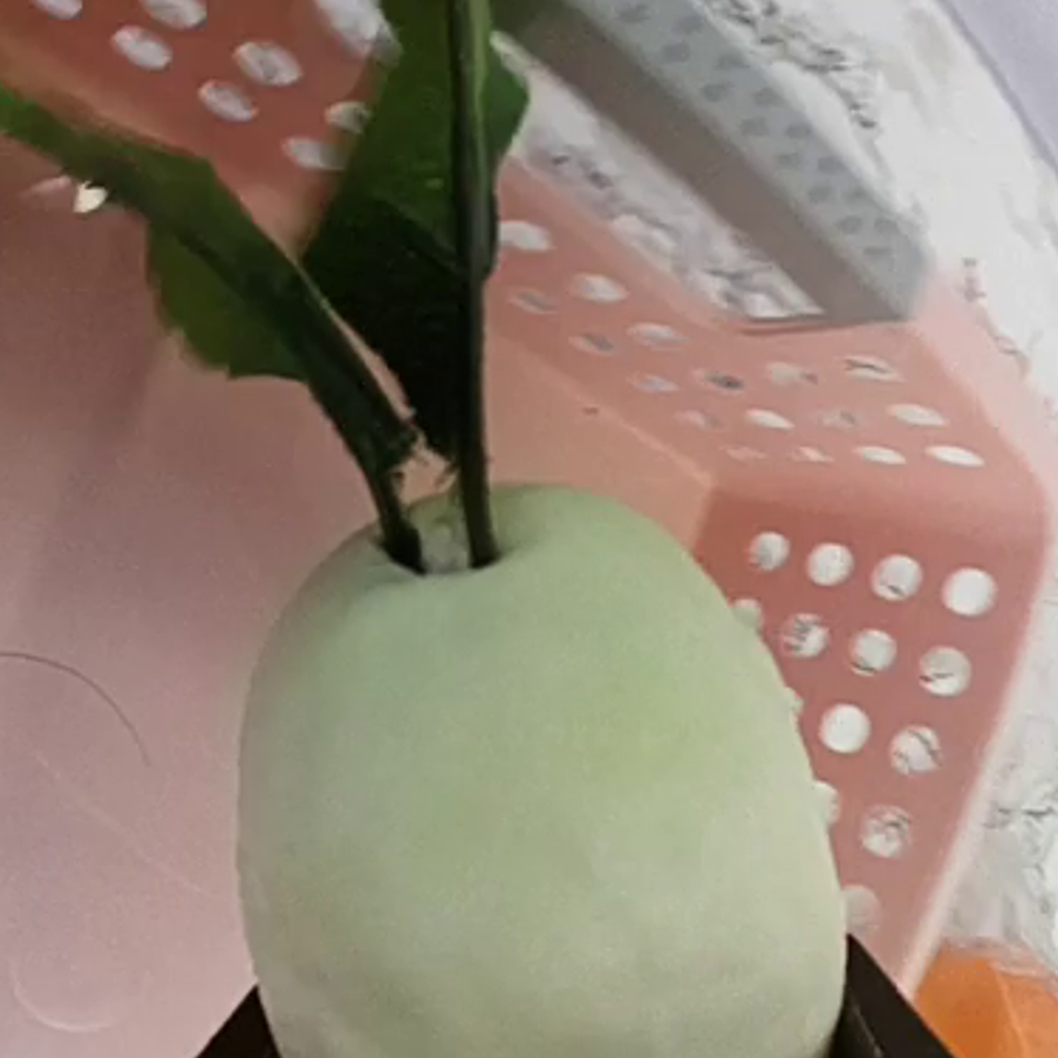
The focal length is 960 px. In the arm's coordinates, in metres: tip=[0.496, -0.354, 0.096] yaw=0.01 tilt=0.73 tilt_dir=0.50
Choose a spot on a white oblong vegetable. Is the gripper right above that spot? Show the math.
White oblong vegetable: at (541, 903)
Going straight down, the gripper lands at: (282, 761)
Offset right in the image ≈ -0.022 m, ignoring height (the point only appears right of the landing spot because of the viewpoint)
Offset up in the image ≈ 0.031 m, ignoring height (the point only appears below the landing spot because of the viewpoint)
Image right, in the arm's axes = (cos(yaw), sin(yaw)) = (cos(0.01), sin(0.01)) = (1.000, 0.010)
Image up, in the arm's axes = (-sin(yaw), cos(yaw)) = (-0.010, 1.000)
Move = offset right × image right + offset up × image up = -0.022 × (1.000, 0.010) + 0.031 × (-0.010, 1.000) = (-0.022, 0.031) m
Target = tip + move = (0.496, -0.354) + (-0.022, 0.031) = (0.474, -0.323) m
Distance to move = √((-0.022)² + 0.031²) = 0.038 m
Lined up (within 0.02 m)? 0.038 ≥ 0.02, so no
